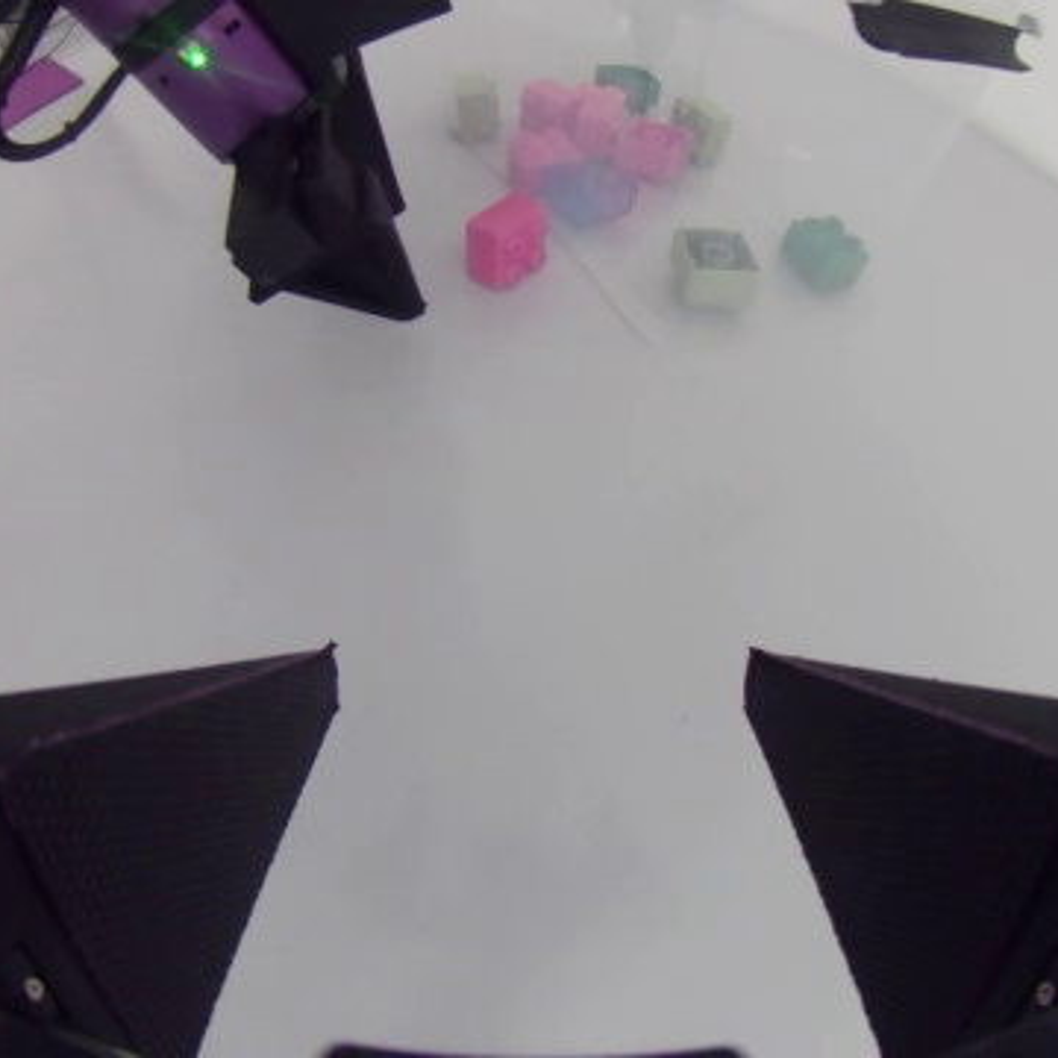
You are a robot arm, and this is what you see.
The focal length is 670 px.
How broad is the pink brick @ (506, 230)? Report lengths in centimeters. A rough figure will do. Return JSON.
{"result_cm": 3}

What is the depth value of the pink brick @ (506, 230)? Report lengths in centimeters. A rough figure will do. Return JSON.
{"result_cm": 26}

